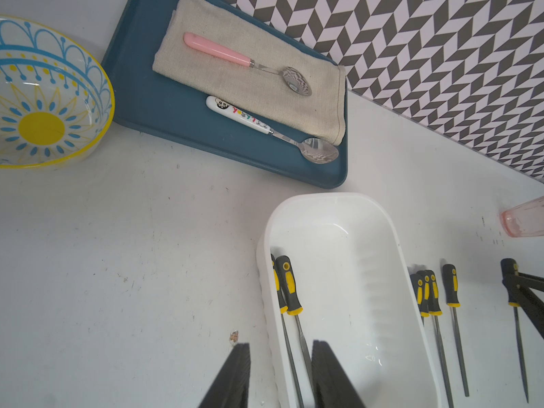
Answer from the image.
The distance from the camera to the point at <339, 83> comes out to 401 millimeters.
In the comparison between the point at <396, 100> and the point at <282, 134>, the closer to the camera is the point at <282, 134>.
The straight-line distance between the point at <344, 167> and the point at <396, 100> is 225 millimeters.
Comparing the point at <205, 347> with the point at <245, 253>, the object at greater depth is the point at <245, 253>.
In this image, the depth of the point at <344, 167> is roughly 357 millimeters.
